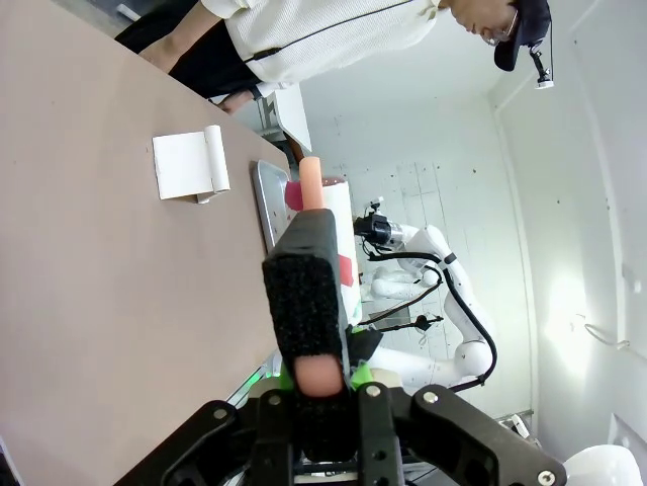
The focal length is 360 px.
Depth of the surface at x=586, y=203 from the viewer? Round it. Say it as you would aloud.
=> two hundred nineteen centimetres
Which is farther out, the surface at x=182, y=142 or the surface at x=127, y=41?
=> the surface at x=127, y=41
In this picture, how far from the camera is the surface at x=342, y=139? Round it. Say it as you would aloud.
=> four hundred one centimetres
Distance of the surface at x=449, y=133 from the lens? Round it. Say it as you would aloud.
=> three hundred seventy-nine centimetres
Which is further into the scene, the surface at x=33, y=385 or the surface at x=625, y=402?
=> the surface at x=625, y=402
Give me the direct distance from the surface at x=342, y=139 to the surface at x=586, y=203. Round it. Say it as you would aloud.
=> two hundred seventy centimetres
